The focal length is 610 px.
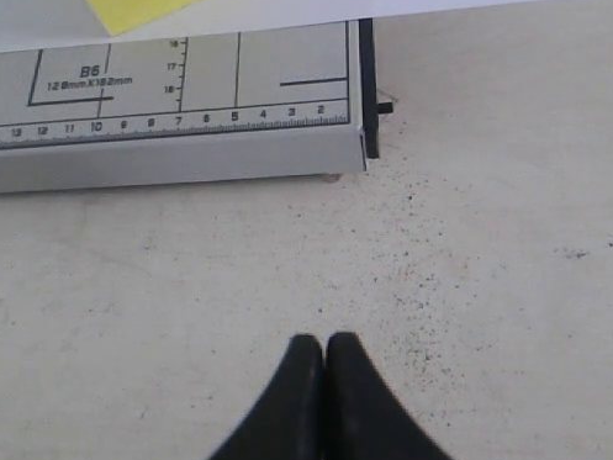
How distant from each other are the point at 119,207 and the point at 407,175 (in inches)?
4.60

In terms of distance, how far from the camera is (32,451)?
8.62 inches

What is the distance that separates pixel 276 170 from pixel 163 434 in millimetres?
101

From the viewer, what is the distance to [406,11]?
0.714 feet

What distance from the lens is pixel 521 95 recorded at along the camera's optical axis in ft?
0.779

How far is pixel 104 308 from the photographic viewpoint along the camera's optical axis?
9.23 inches

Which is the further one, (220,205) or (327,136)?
(220,205)

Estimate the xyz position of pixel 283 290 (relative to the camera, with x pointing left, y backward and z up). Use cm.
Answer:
(0.9, -22.5, -2.2)

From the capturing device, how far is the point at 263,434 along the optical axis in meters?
0.081

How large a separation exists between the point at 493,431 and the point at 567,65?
14.4 cm

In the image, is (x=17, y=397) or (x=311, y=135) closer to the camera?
(x=311, y=135)

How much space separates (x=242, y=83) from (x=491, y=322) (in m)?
0.120

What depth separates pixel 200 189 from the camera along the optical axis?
247 millimetres

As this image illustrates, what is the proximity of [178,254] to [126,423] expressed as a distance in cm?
6.3

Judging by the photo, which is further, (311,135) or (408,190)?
(408,190)

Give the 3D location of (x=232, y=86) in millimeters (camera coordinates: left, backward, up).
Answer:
(26, -216, 51)

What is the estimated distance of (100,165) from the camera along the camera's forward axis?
0.227m

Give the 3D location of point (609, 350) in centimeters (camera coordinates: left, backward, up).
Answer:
(-9.9, -19.7, -3.9)

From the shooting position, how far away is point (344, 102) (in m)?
0.205

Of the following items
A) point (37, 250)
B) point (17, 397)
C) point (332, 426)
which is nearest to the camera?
point (332, 426)

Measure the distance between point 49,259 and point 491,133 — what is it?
181mm

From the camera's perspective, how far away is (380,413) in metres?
0.087

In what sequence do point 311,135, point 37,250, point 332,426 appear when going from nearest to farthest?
1. point 332,426
2. point 311,135
3. point 37,250
